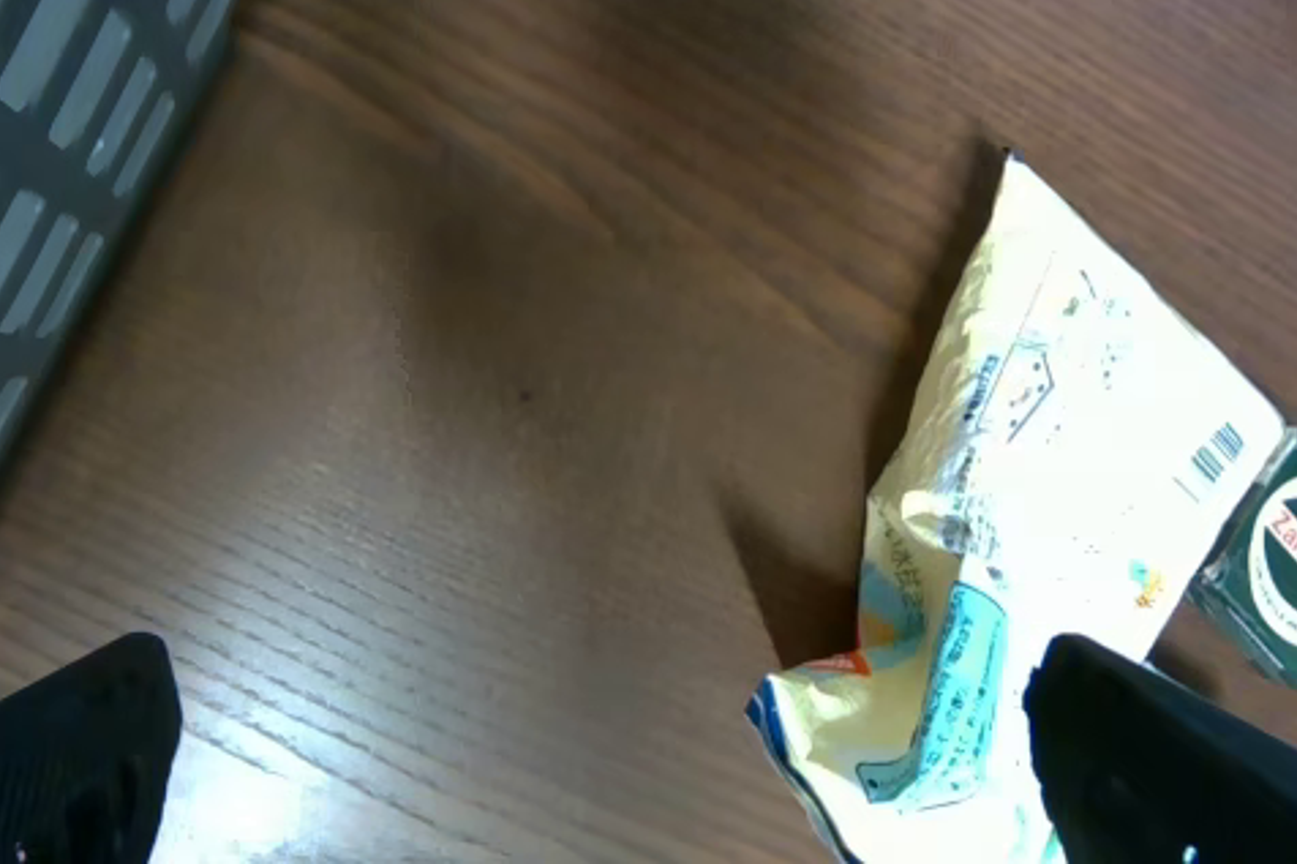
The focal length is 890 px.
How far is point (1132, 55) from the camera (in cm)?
31.2
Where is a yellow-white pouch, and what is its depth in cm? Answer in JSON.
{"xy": [1074, 464], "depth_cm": 24.8}
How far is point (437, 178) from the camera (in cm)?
26.6
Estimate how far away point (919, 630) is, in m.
0.23
